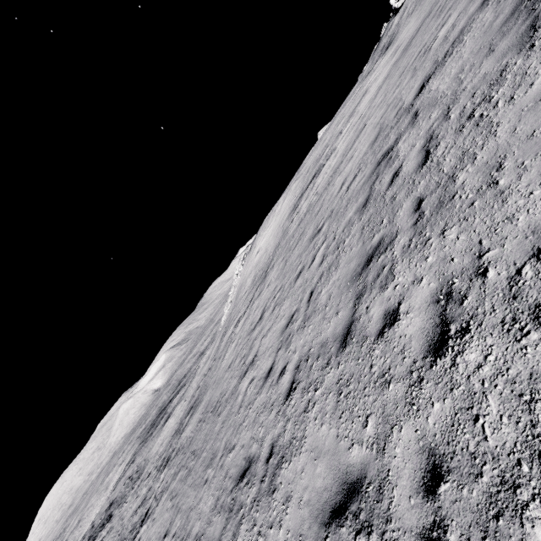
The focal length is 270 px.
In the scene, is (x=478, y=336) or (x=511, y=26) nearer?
(x=478, y=336)

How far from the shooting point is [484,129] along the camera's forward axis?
13.9 ft

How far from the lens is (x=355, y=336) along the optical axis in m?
4.84

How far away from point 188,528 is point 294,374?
22.2 ft

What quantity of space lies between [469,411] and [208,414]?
577 inches

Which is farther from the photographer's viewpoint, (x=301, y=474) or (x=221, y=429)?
(x=221, y=429)

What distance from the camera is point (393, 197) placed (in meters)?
6.14

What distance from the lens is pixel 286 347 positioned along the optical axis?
8.05 m

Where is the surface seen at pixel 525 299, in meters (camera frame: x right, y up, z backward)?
(2.34, -0.27, -2.48)

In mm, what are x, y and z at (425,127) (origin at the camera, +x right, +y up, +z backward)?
(3653, 3375, -6371)

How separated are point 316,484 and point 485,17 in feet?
34.0

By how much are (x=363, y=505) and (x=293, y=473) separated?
1.90m

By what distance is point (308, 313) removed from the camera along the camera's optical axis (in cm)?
775

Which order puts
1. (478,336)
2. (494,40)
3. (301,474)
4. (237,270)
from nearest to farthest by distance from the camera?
(478,336) < (301,474) < (494,40) < (237,270)

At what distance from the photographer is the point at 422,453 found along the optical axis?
270 cm

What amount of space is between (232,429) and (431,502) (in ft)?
26.5

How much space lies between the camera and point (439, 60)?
7.89m

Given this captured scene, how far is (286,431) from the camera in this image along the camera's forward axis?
5594mm

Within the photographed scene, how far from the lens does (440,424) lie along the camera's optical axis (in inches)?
105

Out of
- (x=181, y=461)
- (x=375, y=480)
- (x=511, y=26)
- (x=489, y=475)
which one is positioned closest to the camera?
(x=489, y=475)

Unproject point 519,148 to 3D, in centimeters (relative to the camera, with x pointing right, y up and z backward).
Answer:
(312, 153, -339)

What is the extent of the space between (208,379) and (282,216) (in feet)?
50.9

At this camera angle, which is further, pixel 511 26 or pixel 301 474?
pixel 511 26
